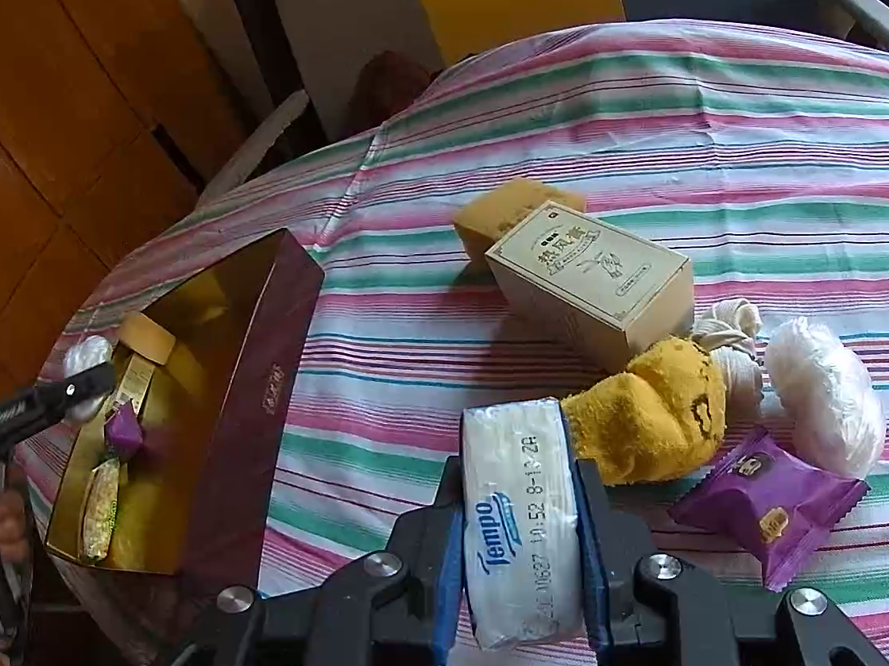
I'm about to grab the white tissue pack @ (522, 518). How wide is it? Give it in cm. approximately 2.2cm
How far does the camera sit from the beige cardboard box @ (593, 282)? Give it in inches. approximately 8.7in
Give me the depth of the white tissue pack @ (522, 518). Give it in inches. approximately 3.6in
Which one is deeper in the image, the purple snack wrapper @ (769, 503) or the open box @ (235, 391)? the open box
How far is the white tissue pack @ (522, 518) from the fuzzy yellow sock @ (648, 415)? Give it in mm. approximately 85mm
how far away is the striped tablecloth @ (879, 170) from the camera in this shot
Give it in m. approximately 0.261m
